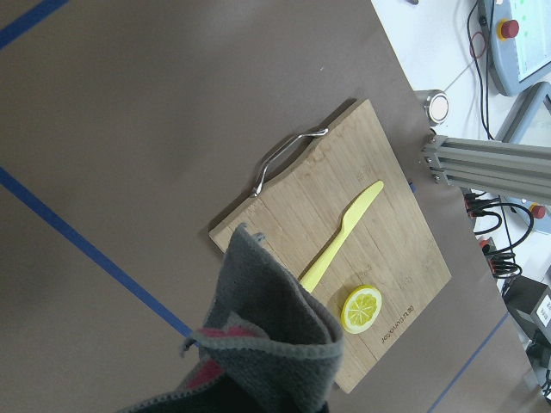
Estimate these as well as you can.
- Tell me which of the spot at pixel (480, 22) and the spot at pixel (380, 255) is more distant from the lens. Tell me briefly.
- The spot at pixel (480, 22) is farther.
